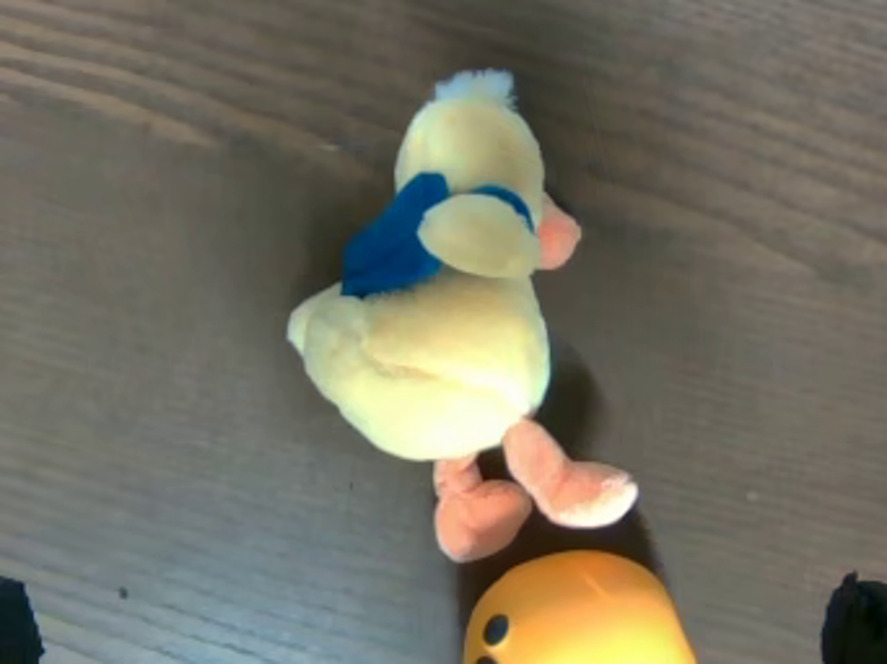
Left/right offset of the duck near (429,315) with respect to the end effector in mm?
Answer:
3 to the right
Ignoring left-right and up-down, how far ahead of the fingers along the gripper's pointing direction is the duck near (429,315) in mm?
Answer:
139
